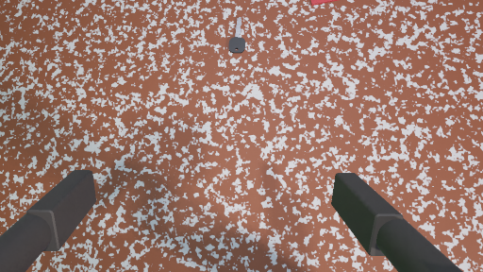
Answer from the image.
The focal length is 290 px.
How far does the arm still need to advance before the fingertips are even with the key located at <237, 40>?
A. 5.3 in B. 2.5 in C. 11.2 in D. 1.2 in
C. 11.2 in
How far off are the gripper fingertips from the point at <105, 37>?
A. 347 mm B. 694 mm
A. 347 mm
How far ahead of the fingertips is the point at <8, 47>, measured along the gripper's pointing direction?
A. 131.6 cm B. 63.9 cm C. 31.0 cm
C. 31.0 cm
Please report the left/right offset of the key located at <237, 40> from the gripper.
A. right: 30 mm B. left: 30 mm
A. right: 30 mm
